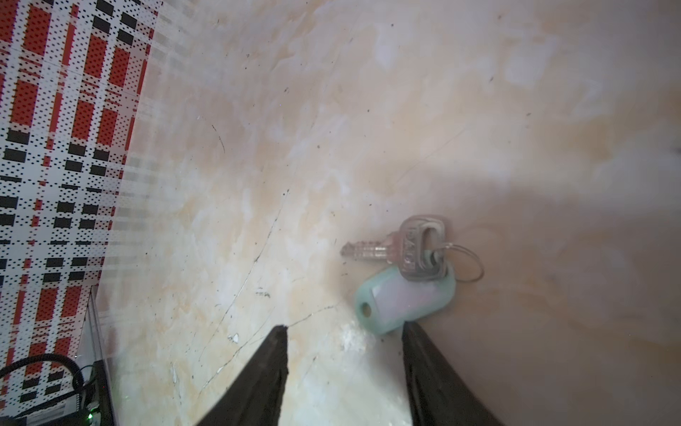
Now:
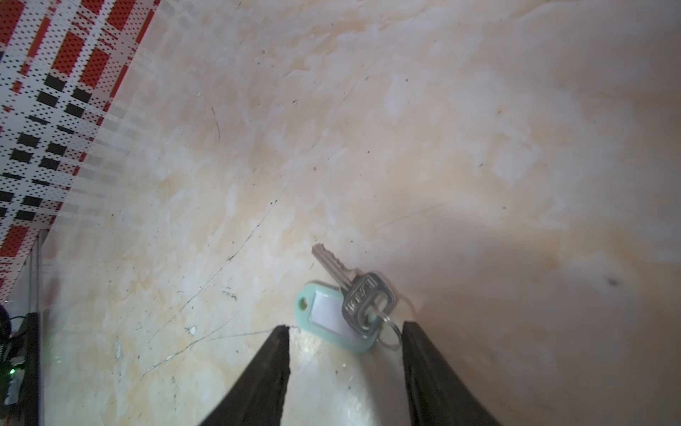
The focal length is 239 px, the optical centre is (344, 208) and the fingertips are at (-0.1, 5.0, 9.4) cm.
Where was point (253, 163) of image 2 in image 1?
[260, 162]
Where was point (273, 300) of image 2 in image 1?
[305, 286]
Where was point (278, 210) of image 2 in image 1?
[292, 198]
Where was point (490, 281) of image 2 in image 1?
[530, 198]
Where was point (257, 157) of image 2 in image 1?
[262, 155]
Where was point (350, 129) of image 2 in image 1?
[345, 95]
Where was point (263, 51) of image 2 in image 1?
[247, 55]
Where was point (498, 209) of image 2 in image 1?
[521, 119]
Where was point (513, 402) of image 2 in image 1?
[587, 320]
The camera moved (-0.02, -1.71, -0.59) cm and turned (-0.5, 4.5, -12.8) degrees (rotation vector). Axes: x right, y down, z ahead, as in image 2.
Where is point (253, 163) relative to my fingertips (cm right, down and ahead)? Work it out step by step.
Match in image 1: (260, 162)
Lens distortion: small
Without the rotation = (260, 162) rotated by (0.5, -4.5, 12.8) degrees = (251, 138)
Parallax in y = 138 - 163 = -25 px
Pixels from centre = 138 - 208 = -70 px
Depth = (focal length · move down - pixels from centre · move ahead) / parallax = (239 · (-1.71) - (-70) · (-0.59)) / (-25) = (-408.69 - 41.3) / (-25) = -449.99 / (-25) = 18.0 cm
Right of the camera ≈ -6.9 cm
Down from the camera ≈ -3.2 cm
Offset = (right, down, depth) - fingertips = (-6.9, -3.2, 18.0) - (-0.1, 5.0, 9.4) = (-6.8, -8.2, 8.6) cm
Would the fingertips close on that exact spot? no
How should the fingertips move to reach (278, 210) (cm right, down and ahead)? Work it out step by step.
Match in image 1: (292, 198)
Lens distortion: small
Without the rotation = (292, 198) rotated by (0.5, -4.5, 12.8) degrees = (276, 182)
Parallax in y = 182 - 210 = -28 px
Pixels from centre = 182 - 208 = -26 px
Depth = (focal length · move down - pixels from centre · move ahead) / parallax = (239 · (-1.71) - (-26) · (-0.59)) / (-28) = (-408.69 - 15.34) / (-28) = -424.03 / (-28) = 15.1 cm
Right of the camera = (x - centre x) · depth / focal length = (278 - 344) · 15.1 / 239 = -4.2 cm
Down from the camera = (y - centre y) · depth / focal length = (210 - 208) · 15.1 / 239 = 0.1 cm
Offset = (right, down, depth) - fingertips = (-4.2, 0.1, 15.1) - (-0.1, 5.0, 9.4) = (-4.1, -4.9, 5.7) cm
Would the fingertips close on that exact spot? no
